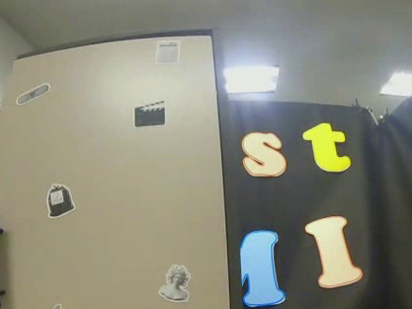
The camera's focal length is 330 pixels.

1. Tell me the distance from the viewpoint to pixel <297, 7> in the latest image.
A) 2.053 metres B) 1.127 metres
A) 2.053 metres
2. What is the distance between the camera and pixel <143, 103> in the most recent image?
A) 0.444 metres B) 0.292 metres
A) 0.444 metres
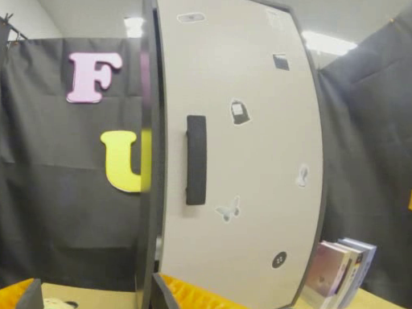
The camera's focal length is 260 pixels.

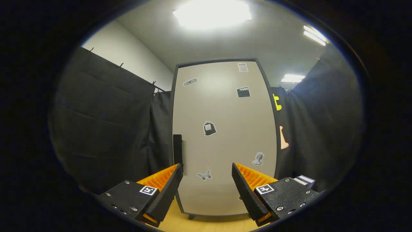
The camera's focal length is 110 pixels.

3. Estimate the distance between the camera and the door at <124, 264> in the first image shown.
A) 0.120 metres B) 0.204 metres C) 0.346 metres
C) 0.346 metres
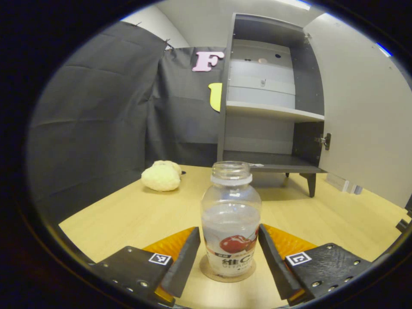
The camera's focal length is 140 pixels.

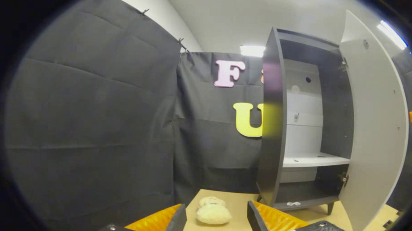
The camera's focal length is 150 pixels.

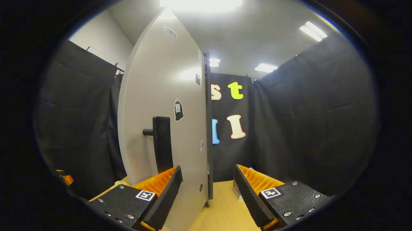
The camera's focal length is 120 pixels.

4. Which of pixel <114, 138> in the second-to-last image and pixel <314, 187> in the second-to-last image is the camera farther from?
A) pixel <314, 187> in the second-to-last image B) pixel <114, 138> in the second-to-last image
B) pixel <114, 138> in the second-to-last image
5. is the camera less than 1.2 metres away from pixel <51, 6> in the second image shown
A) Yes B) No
B) No
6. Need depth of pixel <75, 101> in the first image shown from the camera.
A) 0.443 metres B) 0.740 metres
A) 0.443 metres
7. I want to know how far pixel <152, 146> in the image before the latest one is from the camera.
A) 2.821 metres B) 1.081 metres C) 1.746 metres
B) 1.081 metres
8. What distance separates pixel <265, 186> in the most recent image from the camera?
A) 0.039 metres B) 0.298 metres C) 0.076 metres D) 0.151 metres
C) 0.076 metres
